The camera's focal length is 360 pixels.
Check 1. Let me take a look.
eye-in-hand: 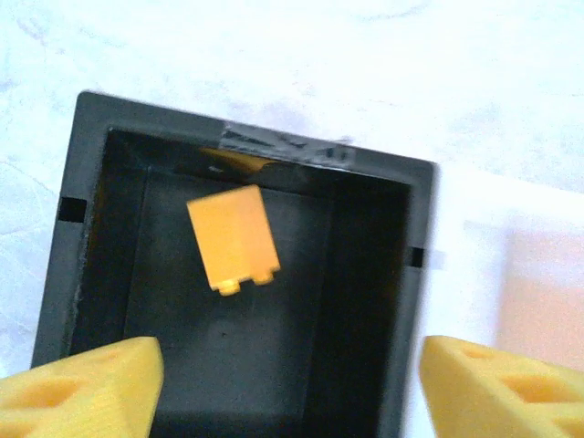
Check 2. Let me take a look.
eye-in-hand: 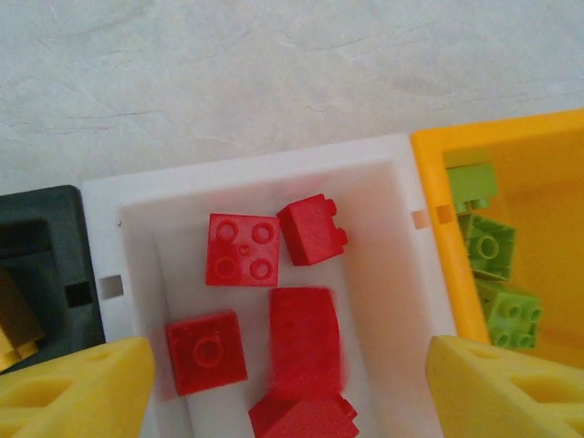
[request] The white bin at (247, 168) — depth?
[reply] 0.126 m.
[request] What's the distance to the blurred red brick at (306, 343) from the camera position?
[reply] 0.156 m.
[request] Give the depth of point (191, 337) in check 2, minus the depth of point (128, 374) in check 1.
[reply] 0.089 m.
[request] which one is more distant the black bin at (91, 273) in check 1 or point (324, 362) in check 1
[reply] Point (324, 362) in check 1.
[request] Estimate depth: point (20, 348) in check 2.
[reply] 0.149 m.
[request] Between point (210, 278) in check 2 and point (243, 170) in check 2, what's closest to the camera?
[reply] Point (243, 170) in check 2.
